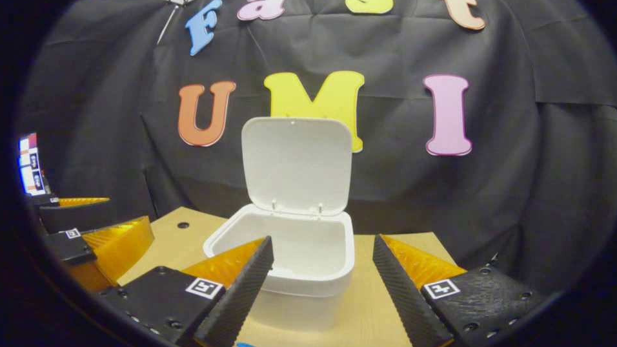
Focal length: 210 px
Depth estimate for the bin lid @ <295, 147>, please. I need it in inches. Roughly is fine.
13in
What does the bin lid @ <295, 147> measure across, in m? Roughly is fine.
0.19m
